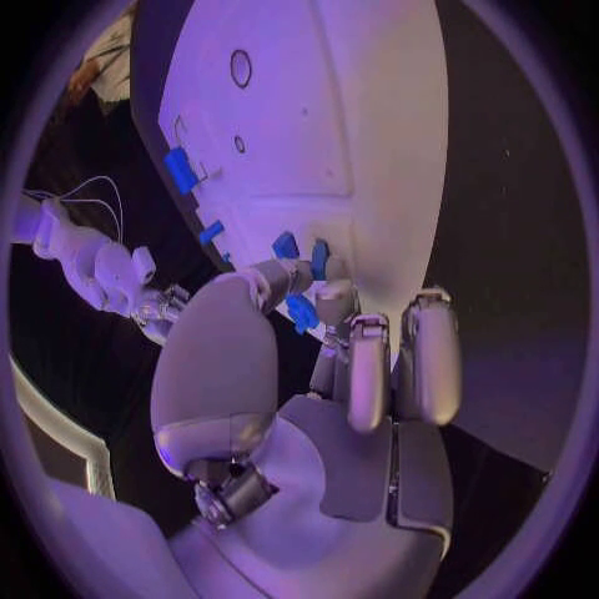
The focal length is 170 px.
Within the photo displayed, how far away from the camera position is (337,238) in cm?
13.2

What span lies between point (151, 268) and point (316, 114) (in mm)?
328

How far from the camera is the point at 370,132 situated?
70 millimetres

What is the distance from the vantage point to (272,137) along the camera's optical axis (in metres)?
0.10

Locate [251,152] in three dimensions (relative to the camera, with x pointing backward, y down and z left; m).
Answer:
(-0.119, -0.102, 0.043)

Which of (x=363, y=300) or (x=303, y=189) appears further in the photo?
(x=363, y=300)

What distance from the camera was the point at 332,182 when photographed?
100 millimetres

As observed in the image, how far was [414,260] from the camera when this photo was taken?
0.335 feet

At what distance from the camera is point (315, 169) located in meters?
0.10

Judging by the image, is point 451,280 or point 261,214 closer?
point 451,280

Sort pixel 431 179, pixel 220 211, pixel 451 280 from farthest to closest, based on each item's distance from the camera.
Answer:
pixel 220 211 → pixel 451 280 → pixel 431 179

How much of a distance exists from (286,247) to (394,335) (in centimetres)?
13.3

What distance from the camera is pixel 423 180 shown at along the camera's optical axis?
6.9 centimetres

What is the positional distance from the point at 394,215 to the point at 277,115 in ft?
0.31

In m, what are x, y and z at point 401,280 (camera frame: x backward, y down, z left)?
(-0.119, -0.014, -0.078)

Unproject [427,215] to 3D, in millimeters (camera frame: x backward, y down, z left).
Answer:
(-79, -41, -74)

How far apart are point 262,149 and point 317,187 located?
0.173 feet

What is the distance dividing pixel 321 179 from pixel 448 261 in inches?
3.82

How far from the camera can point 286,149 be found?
10.0 cm

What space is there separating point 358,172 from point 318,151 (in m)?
0.03

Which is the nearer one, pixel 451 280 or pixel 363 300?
pixel 451 280

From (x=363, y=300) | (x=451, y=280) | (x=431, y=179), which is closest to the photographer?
(x=431, y=179)

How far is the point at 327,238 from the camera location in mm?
138
